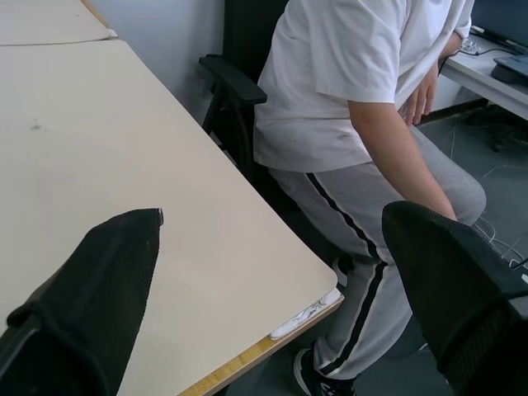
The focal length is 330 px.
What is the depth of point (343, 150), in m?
0.64
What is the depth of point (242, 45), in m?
0.87
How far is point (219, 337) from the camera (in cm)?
21.1
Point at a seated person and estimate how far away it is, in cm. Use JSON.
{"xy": [363, 124], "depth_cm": 57.2}
